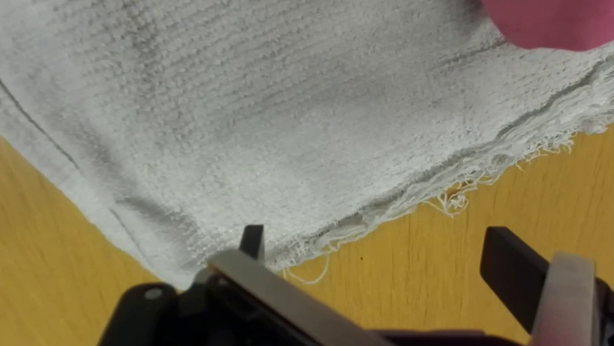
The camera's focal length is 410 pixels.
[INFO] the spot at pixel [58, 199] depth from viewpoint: 191 mm.
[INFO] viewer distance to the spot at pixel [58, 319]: 219 mm.
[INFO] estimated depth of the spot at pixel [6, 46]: 159 mm.
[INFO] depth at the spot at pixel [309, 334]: 83 mm.
